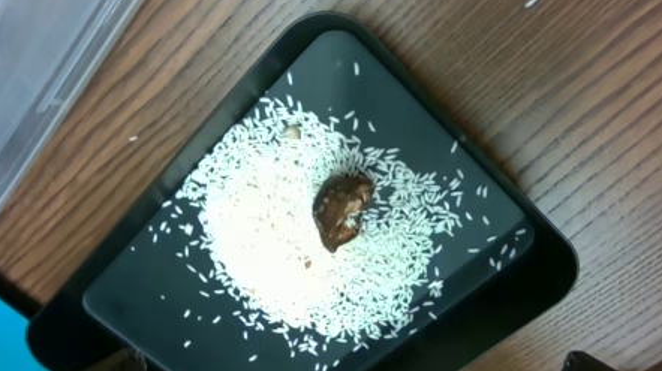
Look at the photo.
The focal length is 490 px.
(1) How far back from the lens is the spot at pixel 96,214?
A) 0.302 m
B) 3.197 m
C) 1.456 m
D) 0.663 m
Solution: A
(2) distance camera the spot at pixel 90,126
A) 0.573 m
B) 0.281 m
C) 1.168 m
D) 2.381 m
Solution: B
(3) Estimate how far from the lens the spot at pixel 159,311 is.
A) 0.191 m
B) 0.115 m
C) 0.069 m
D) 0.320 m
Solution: D
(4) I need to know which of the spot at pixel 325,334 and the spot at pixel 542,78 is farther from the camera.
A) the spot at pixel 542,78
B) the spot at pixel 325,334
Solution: B
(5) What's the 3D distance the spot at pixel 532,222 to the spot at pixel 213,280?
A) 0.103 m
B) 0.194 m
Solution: B
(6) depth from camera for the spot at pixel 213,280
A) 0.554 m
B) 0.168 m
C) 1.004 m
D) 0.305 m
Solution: D
